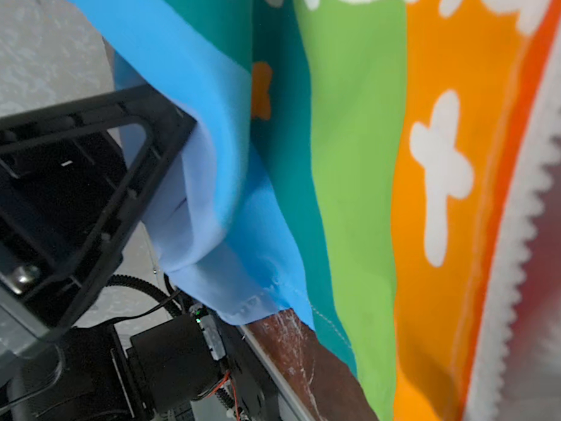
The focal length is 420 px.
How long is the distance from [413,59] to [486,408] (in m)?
0.076

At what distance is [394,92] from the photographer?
0.306ft

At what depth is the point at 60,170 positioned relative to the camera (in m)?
0.165

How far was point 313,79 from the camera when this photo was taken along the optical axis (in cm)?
11.7

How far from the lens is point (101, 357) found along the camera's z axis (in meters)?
0.324

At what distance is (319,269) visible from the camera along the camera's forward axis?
156 mm

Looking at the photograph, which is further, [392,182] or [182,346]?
[182,346]

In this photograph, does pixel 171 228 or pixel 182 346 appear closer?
pixel 171 228

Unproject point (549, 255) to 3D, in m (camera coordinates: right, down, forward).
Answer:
(0.052, 0.008, 0.074)

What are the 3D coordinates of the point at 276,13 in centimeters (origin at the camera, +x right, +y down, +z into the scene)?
(0.0, -4.9, 12.0)

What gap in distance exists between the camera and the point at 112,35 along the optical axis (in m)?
0.123

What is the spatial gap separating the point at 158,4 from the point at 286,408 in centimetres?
24.7

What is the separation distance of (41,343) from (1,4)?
0.478 m

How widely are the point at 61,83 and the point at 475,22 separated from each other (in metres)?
0.569

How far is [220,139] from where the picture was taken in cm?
12.4

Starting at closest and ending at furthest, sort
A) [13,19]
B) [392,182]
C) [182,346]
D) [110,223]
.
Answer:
1. [392,182]
2. [110,223]
3. [182,346]
4. [13,19]

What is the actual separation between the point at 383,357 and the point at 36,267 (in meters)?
0.110

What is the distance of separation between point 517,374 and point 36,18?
0.581 meters

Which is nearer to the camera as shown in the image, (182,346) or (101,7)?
(101,7)

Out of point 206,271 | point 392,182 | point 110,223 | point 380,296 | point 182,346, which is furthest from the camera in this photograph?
point 182,346

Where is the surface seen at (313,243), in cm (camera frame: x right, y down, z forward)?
(1.3, 1.1, 15.0)

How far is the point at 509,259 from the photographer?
8.1 cm

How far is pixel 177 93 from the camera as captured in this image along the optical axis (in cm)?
12.4
